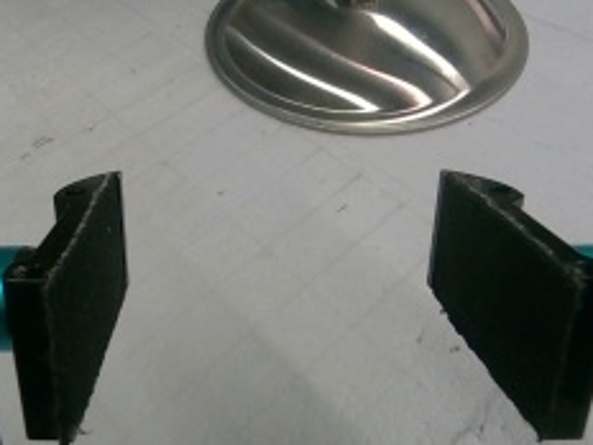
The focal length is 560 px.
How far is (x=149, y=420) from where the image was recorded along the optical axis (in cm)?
15.4

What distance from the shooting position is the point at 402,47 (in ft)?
0.795

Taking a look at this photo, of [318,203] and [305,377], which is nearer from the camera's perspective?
[305,377]

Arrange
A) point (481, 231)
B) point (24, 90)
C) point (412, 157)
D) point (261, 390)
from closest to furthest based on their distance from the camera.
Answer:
point (481, 231), point (261, 390), point (412, 157), point (24, 90)

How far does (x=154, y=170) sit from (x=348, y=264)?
84 millimetres

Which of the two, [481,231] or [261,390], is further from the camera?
[261,390]

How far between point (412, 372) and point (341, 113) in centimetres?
10.6

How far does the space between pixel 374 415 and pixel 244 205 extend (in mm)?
83

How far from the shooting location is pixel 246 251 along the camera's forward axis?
188 mm

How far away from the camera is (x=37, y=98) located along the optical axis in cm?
23.9

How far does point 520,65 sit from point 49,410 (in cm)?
23.3

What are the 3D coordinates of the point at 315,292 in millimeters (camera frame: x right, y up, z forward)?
(5, -22, 179)

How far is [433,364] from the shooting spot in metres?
0.165

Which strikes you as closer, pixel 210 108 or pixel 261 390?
pixel 261 390

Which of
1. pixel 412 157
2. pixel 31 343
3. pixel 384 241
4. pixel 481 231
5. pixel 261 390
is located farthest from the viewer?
pixel 412 157

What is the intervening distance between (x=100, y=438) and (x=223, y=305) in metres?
0.052

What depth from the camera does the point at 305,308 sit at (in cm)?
17.6

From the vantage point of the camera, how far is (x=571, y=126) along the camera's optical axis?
224 mm

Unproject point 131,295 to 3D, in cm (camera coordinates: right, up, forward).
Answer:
(-5.4, -2.4, 17.7)

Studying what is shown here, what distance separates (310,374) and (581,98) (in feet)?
0.523

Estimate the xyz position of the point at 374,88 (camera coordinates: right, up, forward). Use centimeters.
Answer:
(3.1, 5.5, 23.0)

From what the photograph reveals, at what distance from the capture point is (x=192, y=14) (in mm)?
278

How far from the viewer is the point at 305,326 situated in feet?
0.563
